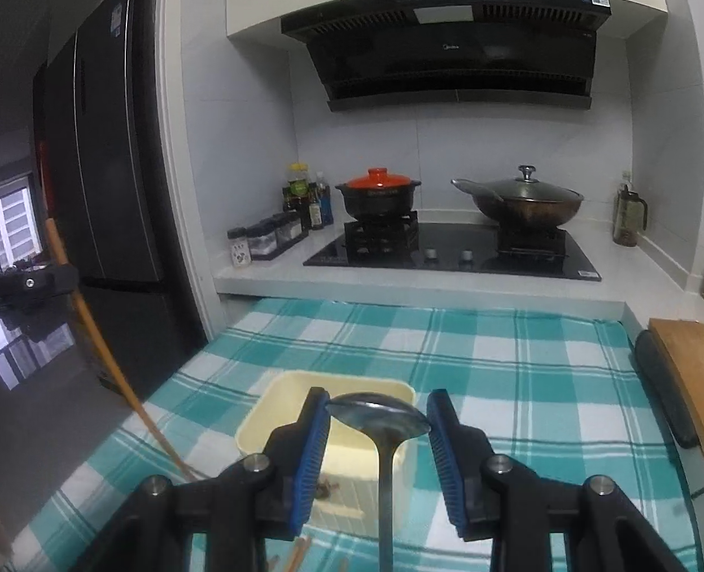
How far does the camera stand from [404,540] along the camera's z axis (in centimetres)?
28.4

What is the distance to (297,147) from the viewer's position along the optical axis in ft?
4.227

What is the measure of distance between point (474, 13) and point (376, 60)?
0.338 metres

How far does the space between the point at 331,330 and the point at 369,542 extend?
0.446m

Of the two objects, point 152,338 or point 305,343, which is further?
point 152,338

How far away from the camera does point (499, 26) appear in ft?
2.296

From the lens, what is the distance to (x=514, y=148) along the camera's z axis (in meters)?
1.007

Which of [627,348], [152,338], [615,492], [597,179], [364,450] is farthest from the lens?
[152,338]

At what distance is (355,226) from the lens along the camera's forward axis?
99.6 cm

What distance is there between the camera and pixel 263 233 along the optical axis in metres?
0.975

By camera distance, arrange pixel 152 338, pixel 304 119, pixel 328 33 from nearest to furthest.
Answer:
pixel 328 33, pixel 152 338, pixel 304 119

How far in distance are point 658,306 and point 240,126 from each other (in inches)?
47.36

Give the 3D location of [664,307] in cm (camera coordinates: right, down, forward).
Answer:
(63.4, 3.3, 49.2)

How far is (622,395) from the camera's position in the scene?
1.299 feet

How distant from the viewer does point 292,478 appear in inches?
2.76

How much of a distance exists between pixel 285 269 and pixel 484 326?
518 millimetres

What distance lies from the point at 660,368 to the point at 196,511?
1.903ft

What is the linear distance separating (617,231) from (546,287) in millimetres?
522

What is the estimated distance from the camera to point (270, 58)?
1.030 metres

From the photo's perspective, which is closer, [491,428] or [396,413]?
[396,413]

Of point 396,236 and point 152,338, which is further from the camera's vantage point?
point 152,338

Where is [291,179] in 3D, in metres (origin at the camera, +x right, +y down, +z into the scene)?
(-0.231, -0.397, 1.246)

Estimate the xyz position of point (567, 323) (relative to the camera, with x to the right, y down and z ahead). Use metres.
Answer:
(0.425, 0.071, 0.592)
